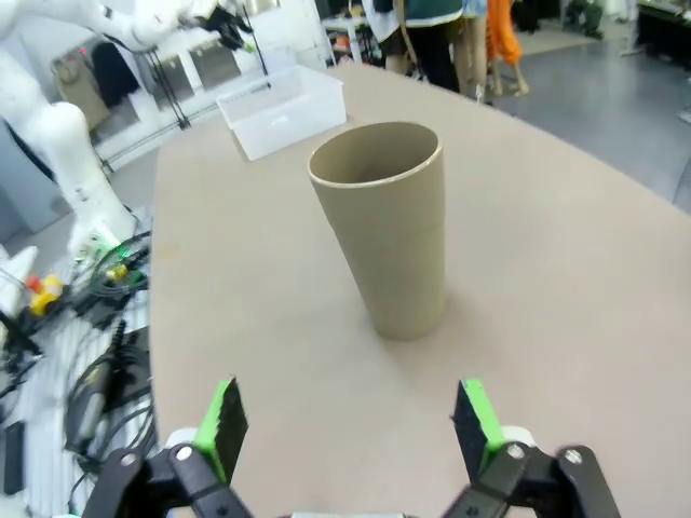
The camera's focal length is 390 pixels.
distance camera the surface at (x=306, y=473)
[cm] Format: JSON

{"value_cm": 25.8}

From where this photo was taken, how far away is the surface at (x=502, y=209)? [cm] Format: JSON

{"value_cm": 40.5}

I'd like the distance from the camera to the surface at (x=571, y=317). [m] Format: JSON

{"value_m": 0.290}

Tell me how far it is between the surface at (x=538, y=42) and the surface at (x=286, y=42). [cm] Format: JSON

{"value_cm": 273.6}

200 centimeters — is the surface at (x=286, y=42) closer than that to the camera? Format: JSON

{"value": false}

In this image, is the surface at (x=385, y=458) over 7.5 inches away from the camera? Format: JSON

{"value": true}

